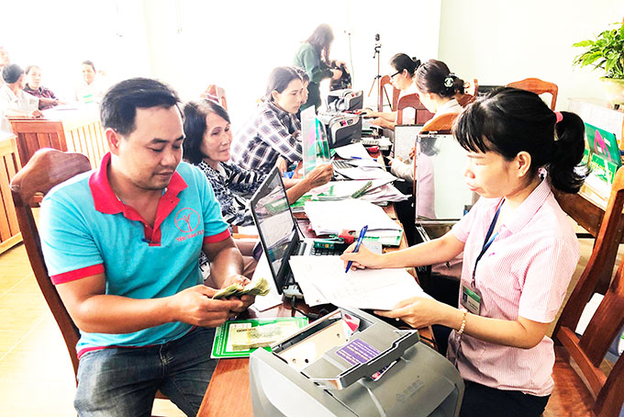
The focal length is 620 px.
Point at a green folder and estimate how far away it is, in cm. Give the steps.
Location: (246, 323)
Endpoints: (212, 345), (306, 317)
Span in pixels = sqrt((306 - 212)^2 + (345 - 317)^2) = 98 px
Physical span ≈ 22.4 cm
Depth = focal length * physical span / span in pixels = 620 * 22.4 / 98 = 141.7 cm
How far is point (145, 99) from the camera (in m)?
1.507
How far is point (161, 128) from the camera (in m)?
1.529
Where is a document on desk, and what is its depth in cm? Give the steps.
Location: (351, 284)
Endpoints: (293, 273), (429, 297)
Span in pixels = sqrt((429 - 293)^2 + (297 - 273)^2) = 138 px
Physical span ≈ 34.6 cm
Depth = focal length * physical span / span in pixels = 620 * 34.6 / 138 = 155.4 cm
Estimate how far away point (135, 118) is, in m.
1.499
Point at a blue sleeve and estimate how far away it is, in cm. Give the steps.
Location: (67, 241)
Endpoints: (50, 196), (81, 277)
Span in pixels = sqrt((81 - 50)^2 + (277 - 196)^2) = 87 px
Physical span ≈ 20.7 cm
Depth = focal length * physical span / span in pixels = 620 * 20.7 / 87 = 147.5 cm
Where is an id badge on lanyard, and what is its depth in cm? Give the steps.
Location: (473, 290)
Endpoints: (468, 310), (501, 200)
Span in pixels = sqrt((501 - 468)^2 + (310 - 200)^2) = 115 px
Physical span ≈ 29.2 cm
Depth = focal length * physical span / span in pixels = 620 * 29.2 / 115 = 157.4 cm
